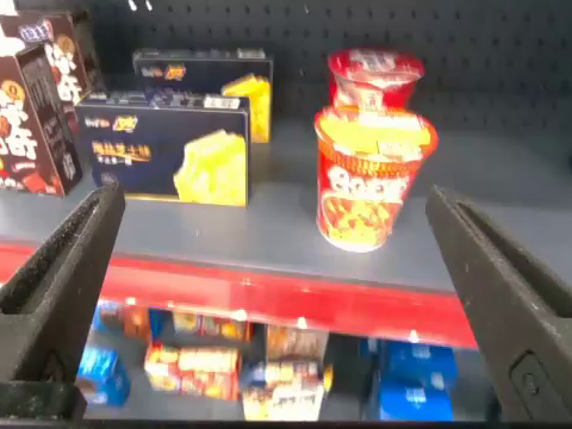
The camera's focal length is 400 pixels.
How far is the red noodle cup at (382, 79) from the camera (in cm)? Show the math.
Actual span ≈ 8.4 cm
Endpoints: (333, 79), (418, 79)
Apparent span = 418 - 333 = 85 px
Depth = focal length · actual span / apparent span = 400 · 8.4 / 85 = 39.5 cm
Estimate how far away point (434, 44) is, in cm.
47.5
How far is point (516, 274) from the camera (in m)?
0.09
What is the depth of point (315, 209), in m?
0.40
